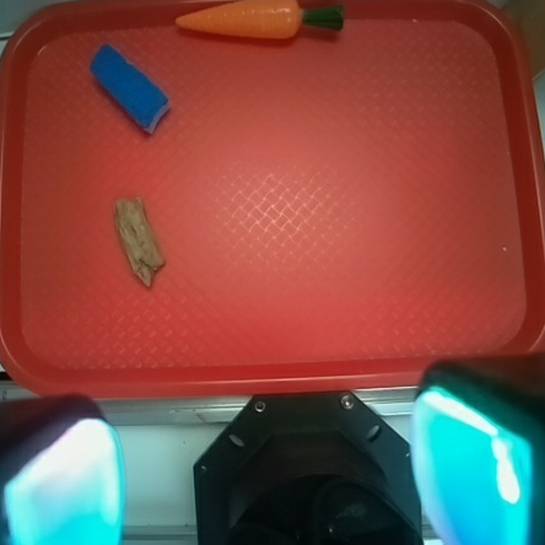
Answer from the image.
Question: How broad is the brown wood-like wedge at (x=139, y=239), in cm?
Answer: approx. 2.4 centimetres

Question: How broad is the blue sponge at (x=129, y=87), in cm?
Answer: approx. 2.9 centimetres

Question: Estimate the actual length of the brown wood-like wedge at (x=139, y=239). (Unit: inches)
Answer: approx. 2.4 inches

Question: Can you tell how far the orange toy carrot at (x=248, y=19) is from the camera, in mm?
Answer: approx. 295 millimetres

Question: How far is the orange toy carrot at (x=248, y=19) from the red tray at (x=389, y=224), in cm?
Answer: approx. 18.6 centimetres

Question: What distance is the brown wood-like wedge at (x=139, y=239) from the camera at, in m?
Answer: approx. 0.291 metres

